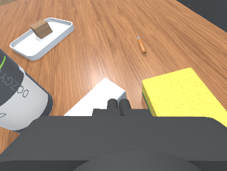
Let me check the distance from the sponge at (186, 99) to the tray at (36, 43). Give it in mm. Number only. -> 360
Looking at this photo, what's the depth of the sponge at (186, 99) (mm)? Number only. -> 143
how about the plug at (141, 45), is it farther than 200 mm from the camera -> yes
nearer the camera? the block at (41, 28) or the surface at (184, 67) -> surface at (184, 67)
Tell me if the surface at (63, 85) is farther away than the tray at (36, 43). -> no
